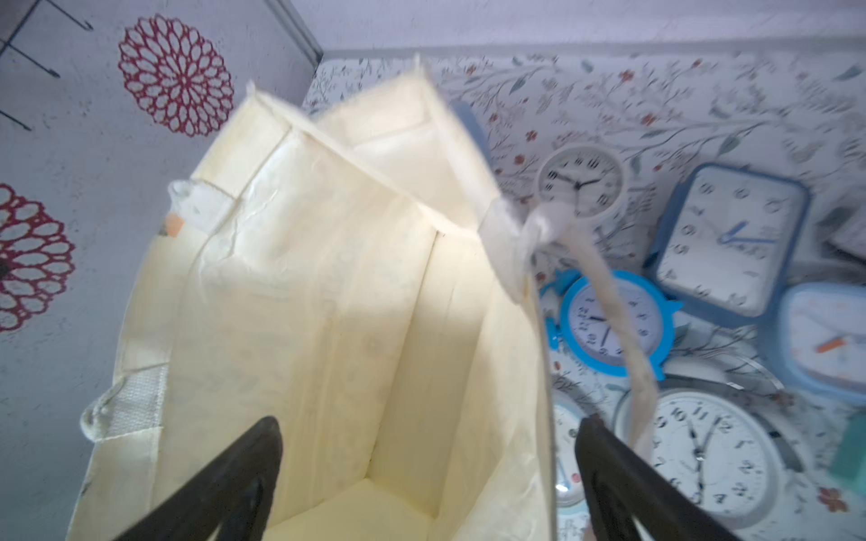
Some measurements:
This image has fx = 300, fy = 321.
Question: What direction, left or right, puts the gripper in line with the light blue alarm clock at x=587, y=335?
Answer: Should be right.

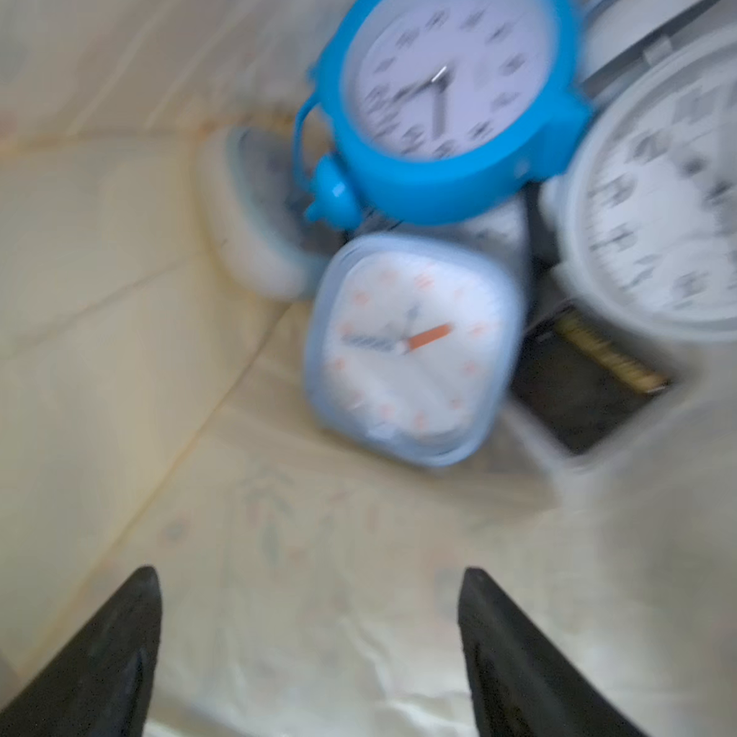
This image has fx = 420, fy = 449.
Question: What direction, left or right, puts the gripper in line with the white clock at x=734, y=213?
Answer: Should be right.

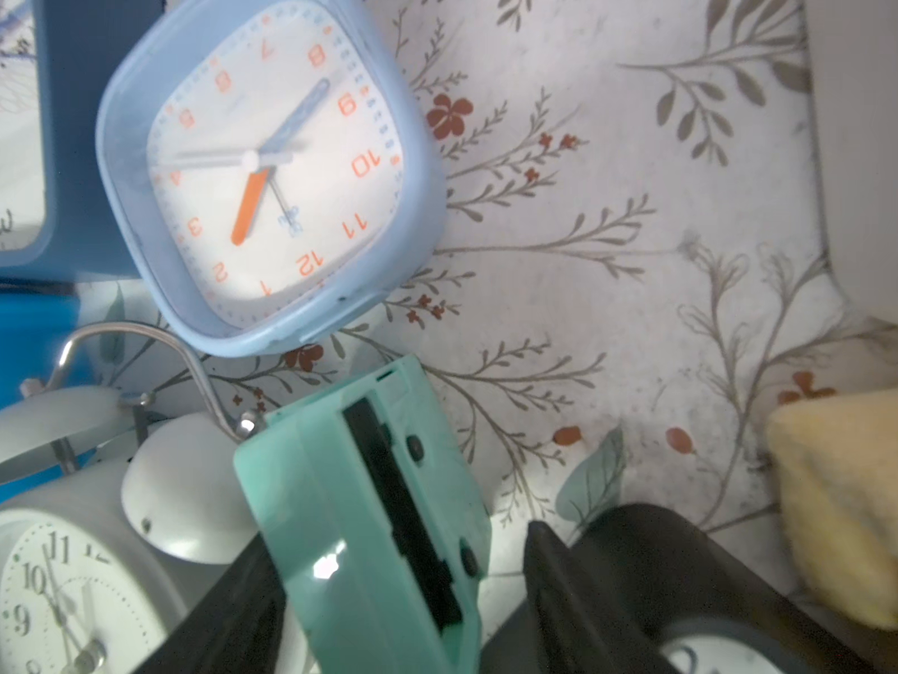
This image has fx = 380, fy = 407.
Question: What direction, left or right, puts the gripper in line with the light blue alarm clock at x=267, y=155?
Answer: Should be left.

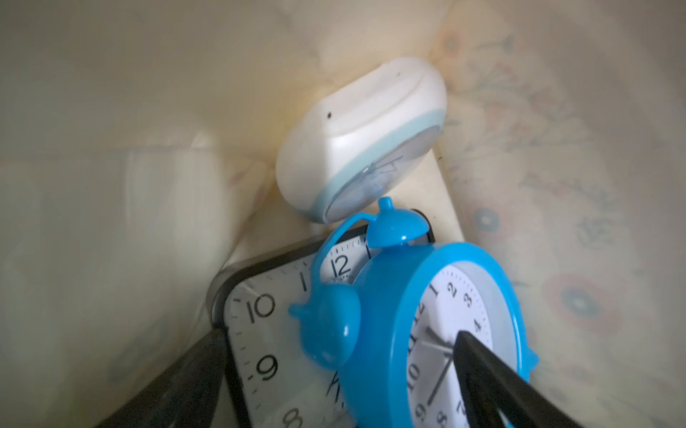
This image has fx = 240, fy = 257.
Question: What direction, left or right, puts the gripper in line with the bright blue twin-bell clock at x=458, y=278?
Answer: Should be right.

